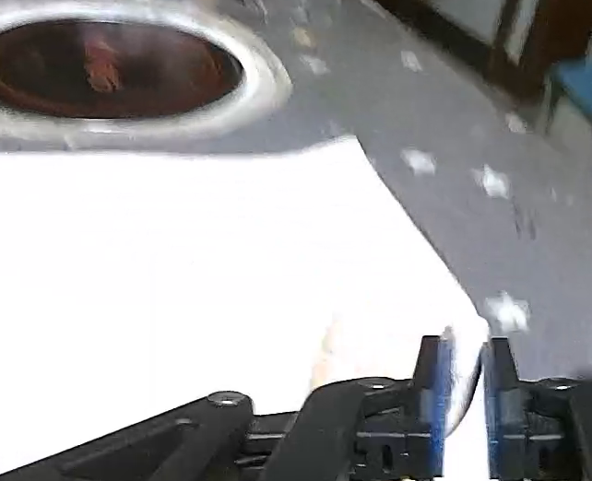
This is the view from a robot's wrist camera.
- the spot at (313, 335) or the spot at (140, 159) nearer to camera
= spot at (313, 335)
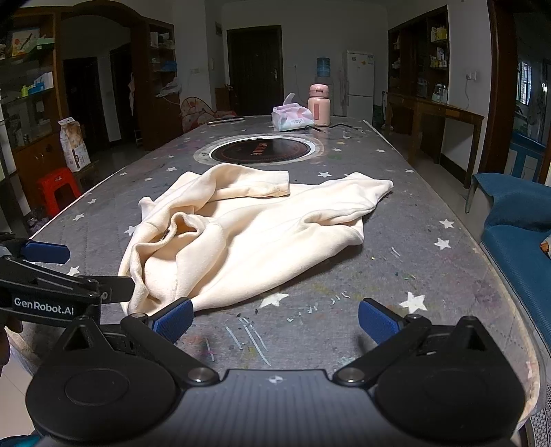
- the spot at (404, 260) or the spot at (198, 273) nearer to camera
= spot at (198, 273)
